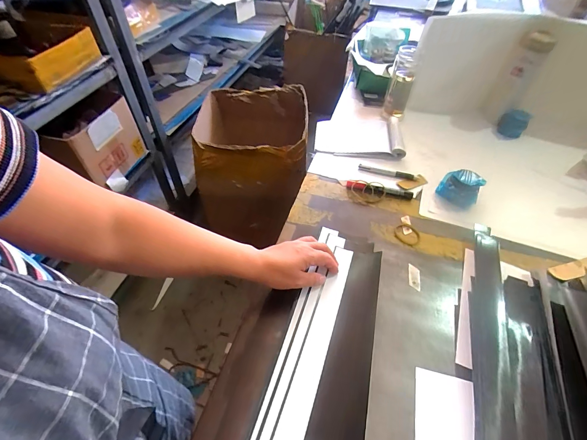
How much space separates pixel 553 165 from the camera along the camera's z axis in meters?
0.716

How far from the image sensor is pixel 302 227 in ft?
1.984

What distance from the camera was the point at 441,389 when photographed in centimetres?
42.1

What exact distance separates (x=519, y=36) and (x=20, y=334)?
0.965 metres

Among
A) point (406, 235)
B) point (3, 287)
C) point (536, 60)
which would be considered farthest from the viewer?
point (536, 60)

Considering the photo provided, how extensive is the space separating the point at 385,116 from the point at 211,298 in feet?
3.116

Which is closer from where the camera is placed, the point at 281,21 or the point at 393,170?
the point at 393,170

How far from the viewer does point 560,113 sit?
0.765m

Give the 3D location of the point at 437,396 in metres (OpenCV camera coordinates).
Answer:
(0.192, 0.235, 0.416)

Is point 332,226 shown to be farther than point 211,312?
No

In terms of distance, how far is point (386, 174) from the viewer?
2.335ft

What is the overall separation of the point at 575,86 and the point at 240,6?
5.117ft

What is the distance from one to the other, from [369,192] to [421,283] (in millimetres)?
226

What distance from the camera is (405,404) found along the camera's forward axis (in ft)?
1.354

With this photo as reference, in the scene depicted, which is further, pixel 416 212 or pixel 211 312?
pixel 211 312

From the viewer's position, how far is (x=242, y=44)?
143.9cm

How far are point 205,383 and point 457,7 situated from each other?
6.595 feet

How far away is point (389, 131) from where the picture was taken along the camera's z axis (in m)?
0.816

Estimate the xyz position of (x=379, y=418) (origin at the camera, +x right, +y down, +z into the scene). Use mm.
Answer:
(111, 256, 403)

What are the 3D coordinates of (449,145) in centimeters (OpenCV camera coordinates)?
(39.5, -18.8, 79.1)

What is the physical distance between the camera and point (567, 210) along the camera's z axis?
2.059 feet

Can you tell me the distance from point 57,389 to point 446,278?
0.526 m

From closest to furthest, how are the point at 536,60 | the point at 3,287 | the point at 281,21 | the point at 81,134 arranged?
the point at 3,287 → the point at 536,60 → the point at 81,134 → the point at 281,21
